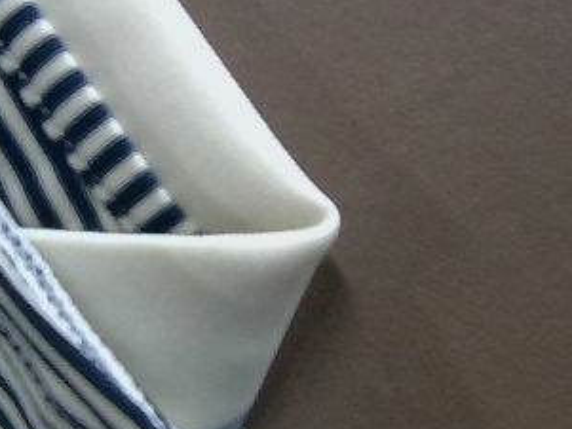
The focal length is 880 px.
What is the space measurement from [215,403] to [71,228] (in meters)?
0.036

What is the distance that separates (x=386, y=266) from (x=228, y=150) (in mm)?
36

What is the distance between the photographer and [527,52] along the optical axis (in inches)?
6.21

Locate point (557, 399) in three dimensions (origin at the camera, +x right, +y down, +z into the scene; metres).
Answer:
(0.047, 0.032, 0.151)

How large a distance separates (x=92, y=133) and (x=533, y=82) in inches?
3.05

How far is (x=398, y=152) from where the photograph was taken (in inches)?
6.15

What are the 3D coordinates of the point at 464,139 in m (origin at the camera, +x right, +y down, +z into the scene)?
(0.032, -0.013, 0.156)

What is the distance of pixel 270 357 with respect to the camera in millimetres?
140

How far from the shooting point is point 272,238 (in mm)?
133

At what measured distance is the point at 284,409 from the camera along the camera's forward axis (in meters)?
0.152

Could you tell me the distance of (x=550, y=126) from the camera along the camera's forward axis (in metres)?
0.156

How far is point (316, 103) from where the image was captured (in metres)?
0.157

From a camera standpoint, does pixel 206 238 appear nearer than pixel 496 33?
Yes

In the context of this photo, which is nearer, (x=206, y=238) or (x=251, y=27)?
(x=206, y=238)

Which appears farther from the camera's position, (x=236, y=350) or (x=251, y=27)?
(x=251, y=27)

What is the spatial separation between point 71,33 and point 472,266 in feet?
0.256

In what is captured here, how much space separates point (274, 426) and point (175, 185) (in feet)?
0.151

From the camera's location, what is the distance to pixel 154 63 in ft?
0.461

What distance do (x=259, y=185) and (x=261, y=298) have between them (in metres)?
0.018

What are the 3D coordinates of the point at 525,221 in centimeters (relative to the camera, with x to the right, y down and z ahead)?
(4.2, 0.1, 15.4)

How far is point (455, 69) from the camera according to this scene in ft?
0.517
